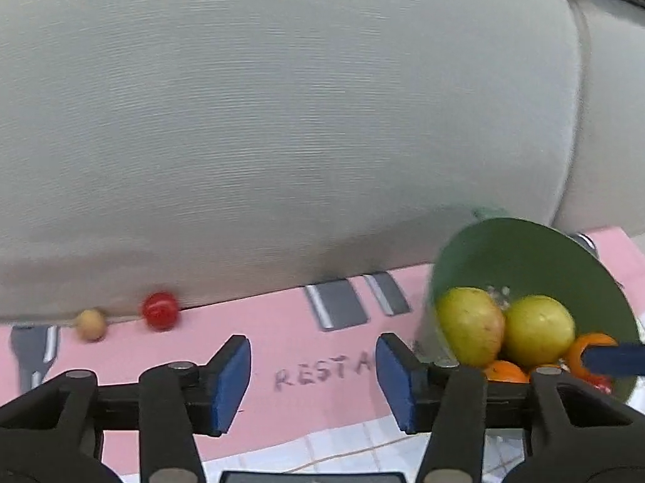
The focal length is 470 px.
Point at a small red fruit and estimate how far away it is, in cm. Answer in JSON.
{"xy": [161, 311], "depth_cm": 34.7}
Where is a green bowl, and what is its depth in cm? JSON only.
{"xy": [527, 258], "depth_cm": 39.7}
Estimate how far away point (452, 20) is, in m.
0.350
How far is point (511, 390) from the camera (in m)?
0.092
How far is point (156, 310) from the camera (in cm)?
34.6
